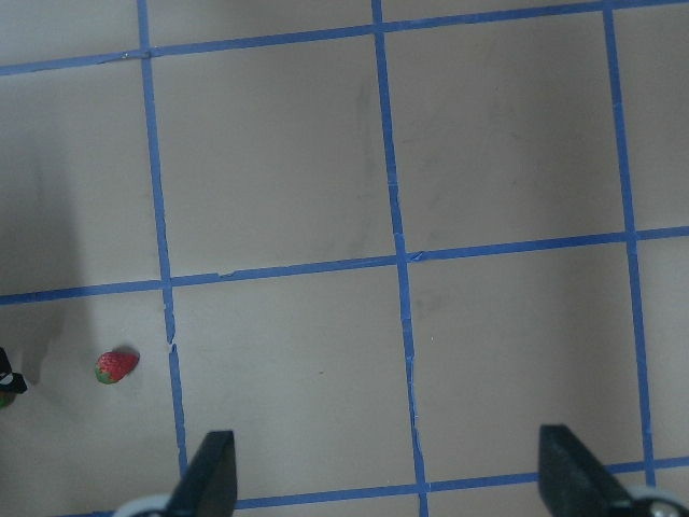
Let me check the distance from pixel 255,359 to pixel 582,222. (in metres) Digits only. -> 0.361
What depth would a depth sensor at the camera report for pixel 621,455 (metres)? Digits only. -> 0.508
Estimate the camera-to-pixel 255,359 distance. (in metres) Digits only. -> 0.511
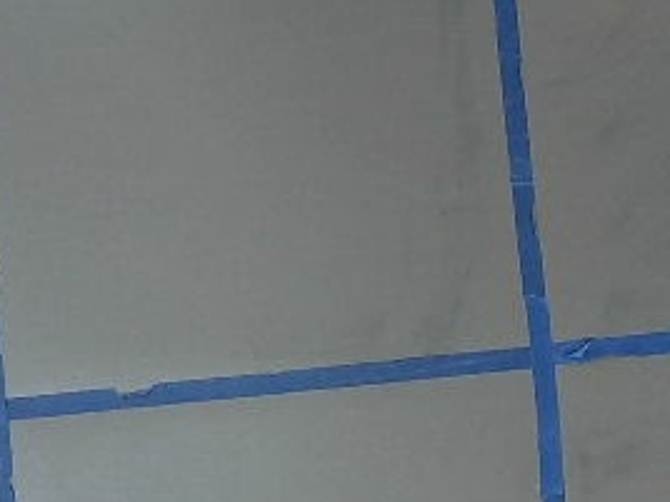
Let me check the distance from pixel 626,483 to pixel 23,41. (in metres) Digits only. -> 0.328
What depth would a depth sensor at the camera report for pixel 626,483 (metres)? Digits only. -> 0.494
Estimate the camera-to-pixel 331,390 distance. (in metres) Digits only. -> 0.507
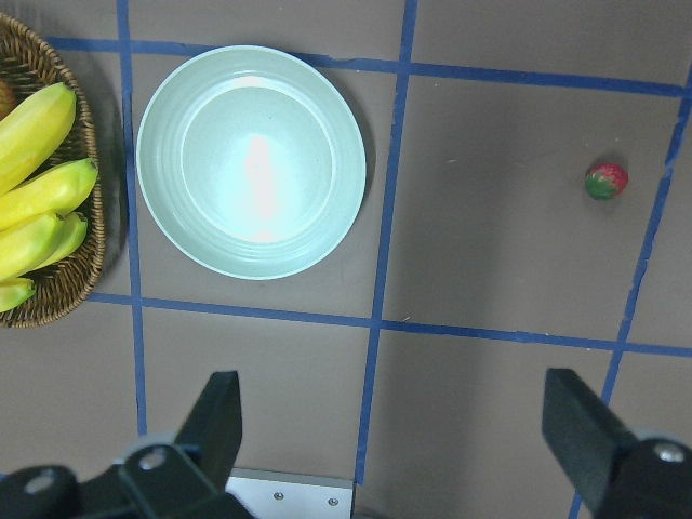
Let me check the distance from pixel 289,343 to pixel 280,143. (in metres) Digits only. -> 0.194
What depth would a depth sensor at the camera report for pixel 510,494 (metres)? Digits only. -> 0.543
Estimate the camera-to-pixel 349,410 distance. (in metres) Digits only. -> 0.520
